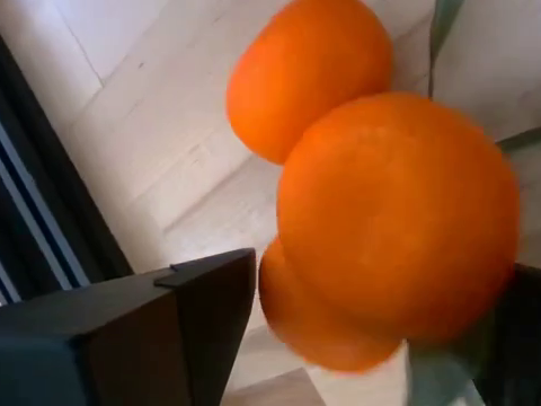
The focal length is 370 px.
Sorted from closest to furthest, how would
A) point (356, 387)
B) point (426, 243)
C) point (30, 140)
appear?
point (426, 243), point (356, 387), point (30, 140)

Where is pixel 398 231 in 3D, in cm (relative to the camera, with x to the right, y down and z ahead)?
(2.3, 0.5, 6.3)

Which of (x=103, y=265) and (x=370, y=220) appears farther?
(x=103, y=265)

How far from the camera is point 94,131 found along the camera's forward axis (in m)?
0.158

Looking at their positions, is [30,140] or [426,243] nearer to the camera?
[426,243]

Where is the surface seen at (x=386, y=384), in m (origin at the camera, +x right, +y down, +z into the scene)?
(0.038, 0.059, 0.115)

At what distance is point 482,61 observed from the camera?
86mm

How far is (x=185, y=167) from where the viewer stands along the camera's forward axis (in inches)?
5.47

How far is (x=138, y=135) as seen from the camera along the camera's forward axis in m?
0.148

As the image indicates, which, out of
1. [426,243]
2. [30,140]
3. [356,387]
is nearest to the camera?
[426,243]

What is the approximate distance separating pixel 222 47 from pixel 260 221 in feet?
0.195

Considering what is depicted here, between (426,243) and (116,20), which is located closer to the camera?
(426,243)

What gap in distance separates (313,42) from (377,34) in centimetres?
1.6

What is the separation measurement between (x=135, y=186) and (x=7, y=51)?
0.088 meters

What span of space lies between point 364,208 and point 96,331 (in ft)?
0.149

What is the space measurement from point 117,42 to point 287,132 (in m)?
0.095

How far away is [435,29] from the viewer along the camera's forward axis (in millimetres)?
90

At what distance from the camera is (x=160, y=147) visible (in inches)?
5.64

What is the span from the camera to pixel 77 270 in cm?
15.1

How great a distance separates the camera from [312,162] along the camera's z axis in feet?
0.229

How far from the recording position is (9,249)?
0.181 m

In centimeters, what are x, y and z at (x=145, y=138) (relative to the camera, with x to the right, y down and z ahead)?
(-4.8, -2.5, 14.6)
